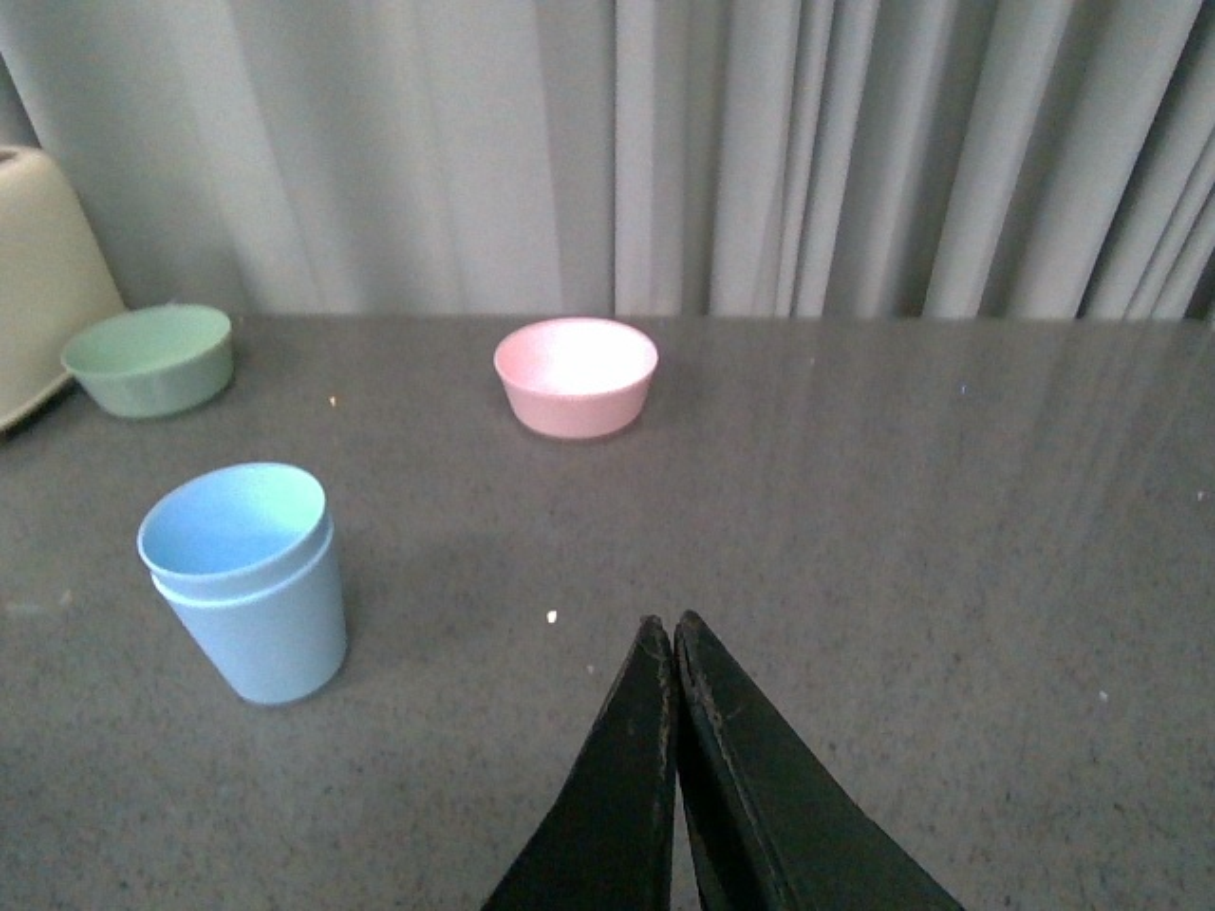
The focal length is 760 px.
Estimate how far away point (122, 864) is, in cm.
29.8
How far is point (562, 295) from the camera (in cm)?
72.5
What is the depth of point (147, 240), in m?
0.712
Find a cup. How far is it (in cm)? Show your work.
Position in the image: (238, 551)
Endpoints: (209, 474), (311, 692)
Size in pixels = √((311 − 209)² + (692 − 474)²) = 241 px
True size ≈ 11.5 cm
Depth = focal length × true size ÷ size in pixels = 760 × 11.5 ÷ 241 = 36.3 cm
